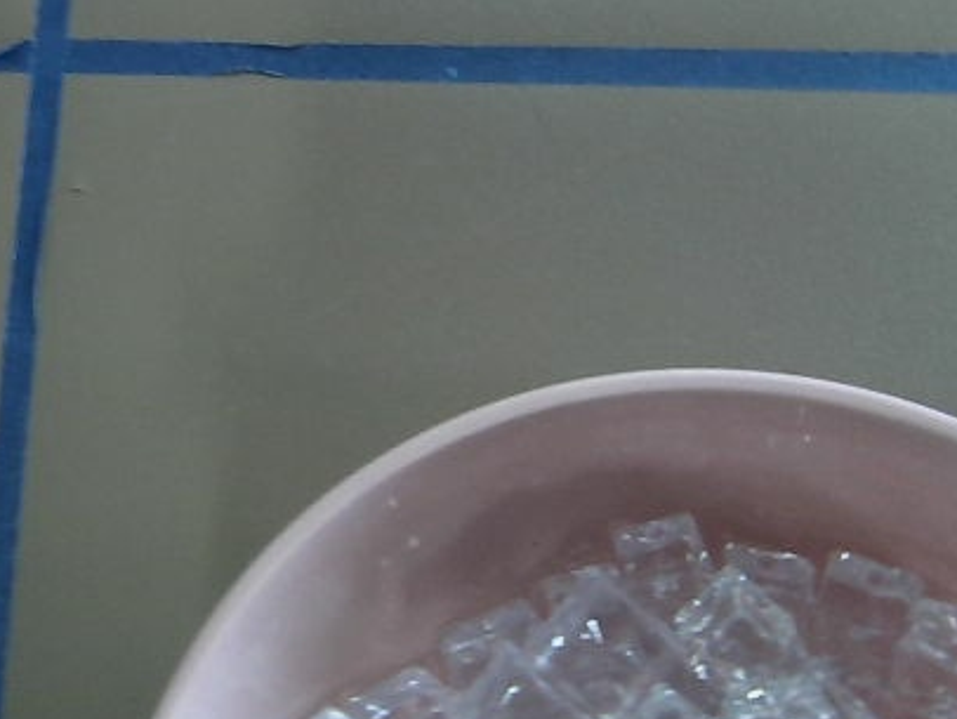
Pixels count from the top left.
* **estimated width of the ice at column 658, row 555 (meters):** 0.02
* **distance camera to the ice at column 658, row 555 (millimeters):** 242
